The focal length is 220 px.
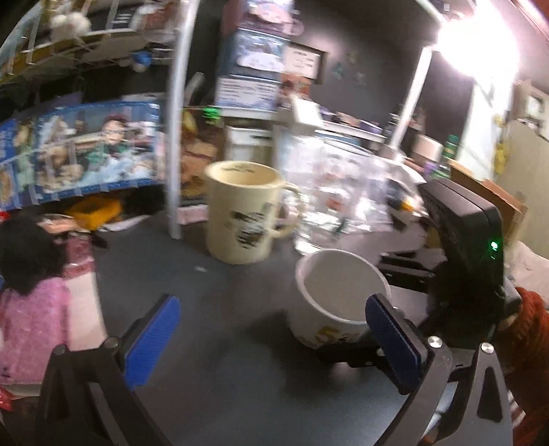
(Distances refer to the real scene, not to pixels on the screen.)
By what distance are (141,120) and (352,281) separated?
0.955 feet

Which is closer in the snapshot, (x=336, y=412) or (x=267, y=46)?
(x=336, y=412)

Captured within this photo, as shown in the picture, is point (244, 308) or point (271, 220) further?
point (271, 220)

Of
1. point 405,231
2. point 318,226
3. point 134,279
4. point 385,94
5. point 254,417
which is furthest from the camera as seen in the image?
point 385,94

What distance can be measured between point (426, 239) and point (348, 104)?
406 mm

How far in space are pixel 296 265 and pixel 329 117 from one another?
278 mm

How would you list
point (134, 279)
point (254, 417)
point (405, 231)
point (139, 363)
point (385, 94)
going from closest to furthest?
point (139, 363) < point (254, 417) < point (134, 279) < point (405, 231) < point (385, 94)

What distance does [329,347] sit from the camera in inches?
5.42

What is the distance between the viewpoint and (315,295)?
20.0 centimetres

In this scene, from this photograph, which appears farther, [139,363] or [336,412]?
[336,412]

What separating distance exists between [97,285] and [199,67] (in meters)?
0.416

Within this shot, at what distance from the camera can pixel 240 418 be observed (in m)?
0.108

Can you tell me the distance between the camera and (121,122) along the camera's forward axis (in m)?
0.193

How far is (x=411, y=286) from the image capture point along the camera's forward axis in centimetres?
16.4

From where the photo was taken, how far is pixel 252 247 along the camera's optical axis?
0.235 metres

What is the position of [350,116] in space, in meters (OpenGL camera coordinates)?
(0.179, 0.251, -0.455)

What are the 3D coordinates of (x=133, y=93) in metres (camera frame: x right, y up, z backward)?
(-0.276, 0.258, -0.312)

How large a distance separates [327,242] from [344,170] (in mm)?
89

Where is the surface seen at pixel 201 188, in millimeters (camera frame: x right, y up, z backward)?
(-116, 55, -336)

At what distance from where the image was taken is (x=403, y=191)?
395mm

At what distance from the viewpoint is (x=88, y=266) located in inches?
6.85

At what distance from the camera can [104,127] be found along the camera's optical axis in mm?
180

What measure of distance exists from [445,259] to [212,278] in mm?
230
